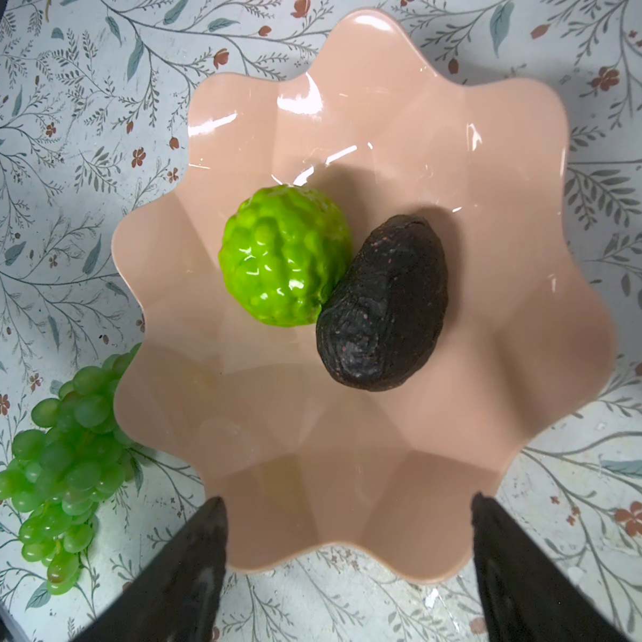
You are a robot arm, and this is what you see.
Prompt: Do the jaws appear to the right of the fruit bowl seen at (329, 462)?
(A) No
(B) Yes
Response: B

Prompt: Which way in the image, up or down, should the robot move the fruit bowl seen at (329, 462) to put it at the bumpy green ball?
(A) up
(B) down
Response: A

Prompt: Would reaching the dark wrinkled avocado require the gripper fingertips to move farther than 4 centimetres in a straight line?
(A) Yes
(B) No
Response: A

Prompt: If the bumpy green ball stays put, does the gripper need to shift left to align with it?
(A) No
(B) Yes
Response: B

